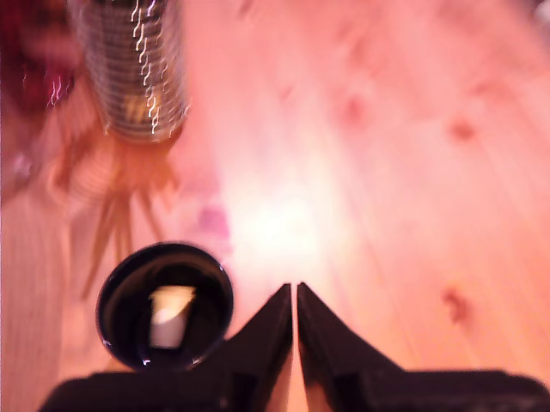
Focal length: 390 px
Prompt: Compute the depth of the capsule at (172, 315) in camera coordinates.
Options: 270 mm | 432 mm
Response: 270 mm

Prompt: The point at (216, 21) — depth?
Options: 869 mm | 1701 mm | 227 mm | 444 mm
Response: 444 mm

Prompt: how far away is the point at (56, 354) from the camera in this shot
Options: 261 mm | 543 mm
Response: 261 mm

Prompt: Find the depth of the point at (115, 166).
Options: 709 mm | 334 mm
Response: 334 mm

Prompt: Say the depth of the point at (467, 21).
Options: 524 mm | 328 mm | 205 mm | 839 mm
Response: 524 mm

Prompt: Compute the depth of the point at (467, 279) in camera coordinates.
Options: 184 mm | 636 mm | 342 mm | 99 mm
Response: 342 mm

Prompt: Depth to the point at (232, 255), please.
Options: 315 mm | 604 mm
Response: 315 mm

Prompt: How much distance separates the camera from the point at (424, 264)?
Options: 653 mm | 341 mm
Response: 341 mm

